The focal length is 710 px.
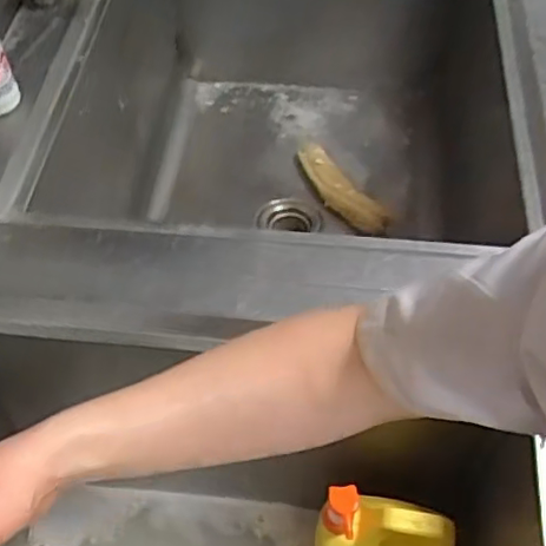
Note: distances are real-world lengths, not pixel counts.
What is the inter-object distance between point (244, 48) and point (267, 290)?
0.916 m

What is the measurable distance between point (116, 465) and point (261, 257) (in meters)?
0.356

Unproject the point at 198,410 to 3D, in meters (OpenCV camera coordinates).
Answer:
(-0.046, 0.086, 0.435)

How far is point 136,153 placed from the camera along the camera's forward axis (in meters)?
1.401

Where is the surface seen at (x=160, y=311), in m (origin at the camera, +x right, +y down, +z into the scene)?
(-0.110, 0.039, 0.696)

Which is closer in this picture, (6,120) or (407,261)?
(407,261)

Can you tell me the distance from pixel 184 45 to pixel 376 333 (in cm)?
117.1

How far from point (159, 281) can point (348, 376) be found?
328 mm

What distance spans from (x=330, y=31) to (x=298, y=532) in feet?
3.223

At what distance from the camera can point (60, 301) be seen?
2.295 ft

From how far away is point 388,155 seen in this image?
1.537 metres

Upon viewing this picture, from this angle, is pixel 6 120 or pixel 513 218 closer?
pixel 6 120

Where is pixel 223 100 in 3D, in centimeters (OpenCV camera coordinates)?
(-10.5, -35.7, 154.8)

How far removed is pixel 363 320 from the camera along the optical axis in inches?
17.25

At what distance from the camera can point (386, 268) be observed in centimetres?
73.8

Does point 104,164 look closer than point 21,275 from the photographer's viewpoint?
No

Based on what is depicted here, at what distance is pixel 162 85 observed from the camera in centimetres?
144.3

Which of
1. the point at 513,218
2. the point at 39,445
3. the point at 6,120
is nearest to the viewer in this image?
the point at 39,445

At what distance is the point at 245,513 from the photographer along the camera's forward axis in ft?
3.115

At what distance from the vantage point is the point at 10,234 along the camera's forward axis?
77.7cm

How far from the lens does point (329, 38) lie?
4.863ft

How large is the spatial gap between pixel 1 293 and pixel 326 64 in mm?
1030

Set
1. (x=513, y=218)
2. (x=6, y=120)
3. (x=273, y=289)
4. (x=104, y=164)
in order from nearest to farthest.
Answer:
(x=273, y=289) → (x=6, y=120) → (x=104, y=164) → (x=513, y=218)
